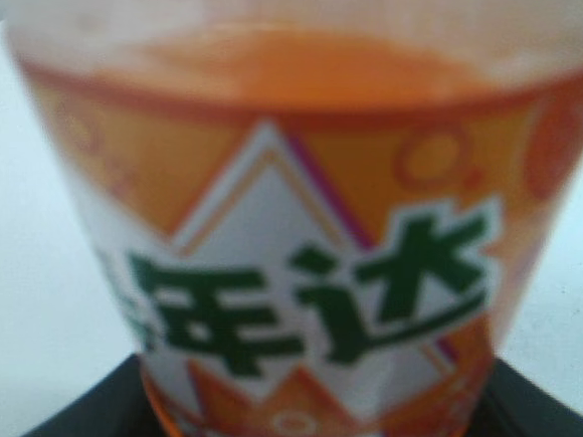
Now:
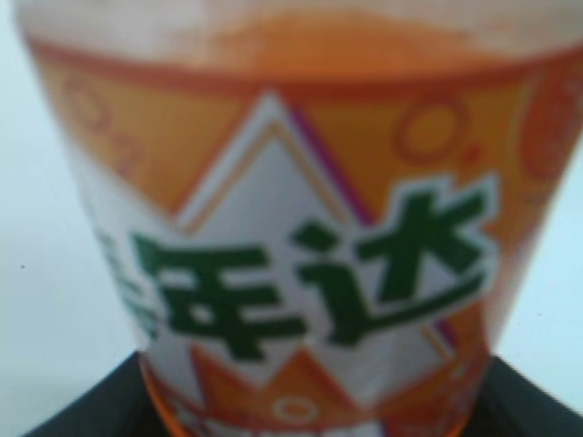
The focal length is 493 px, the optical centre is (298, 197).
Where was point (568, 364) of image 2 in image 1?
[578, 188]
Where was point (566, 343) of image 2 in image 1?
[577, 178]
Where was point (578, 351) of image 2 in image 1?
out of view
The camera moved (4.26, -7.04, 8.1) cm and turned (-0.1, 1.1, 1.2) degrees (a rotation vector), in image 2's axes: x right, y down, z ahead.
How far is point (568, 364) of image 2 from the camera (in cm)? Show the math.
Match in image 1: (578, 188)
Lens distortion: small
Corrected for the turn = (578, 188) rotated by (0.1, -1.1, -1.2) degrees = (565, 182)
Parallax in y = 182 - 364 = -182 px
Pixels from centre = 182 - 197 = -15 px
Depth = (focal length * move down - pixels from centre * move ahead) / parallax = (493 * (-7.04) - (-15) * 8.1) / (-182) = (-3470.72 - (-121.5)) / (-182) = -3349.22 / (-182) = 18.4 cm
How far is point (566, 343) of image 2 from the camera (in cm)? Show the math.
Match in image 1: (577, 178)
Lens distortion: small
Corrected for the turn = (577, 178) rotated by (0.1, -1.1, -1.2) degrees = (564, 172)
Parallax in y = 172 - 343 = -171 px
Pixels from centre = 172 - 197 = -25 px
Depth = (focal length * move down - pixels from centre * move ahead) / parallax = (493 * (-7.04) - (-25) * 8.1) / (-171) = (-3470.72 - (-202.5)) / (-171) = -3268.22 / (-171) = 19.1 cm
